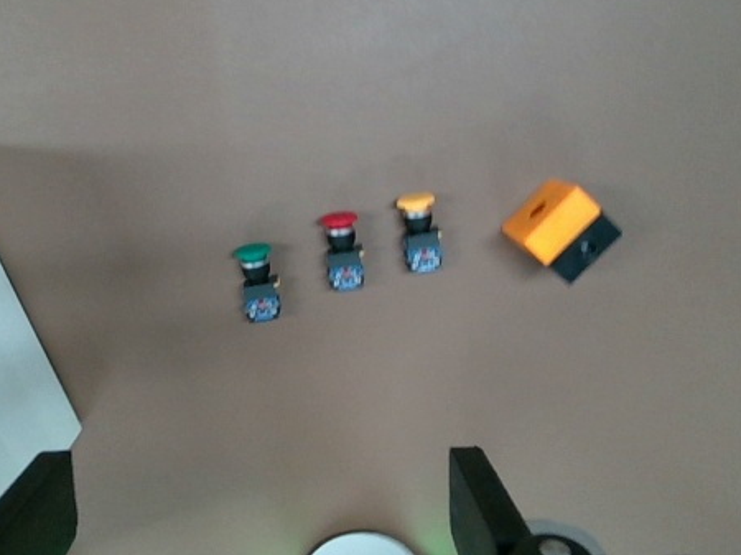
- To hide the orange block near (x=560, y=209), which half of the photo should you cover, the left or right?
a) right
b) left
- a
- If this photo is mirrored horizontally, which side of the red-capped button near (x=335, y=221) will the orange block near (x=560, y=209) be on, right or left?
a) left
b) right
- a
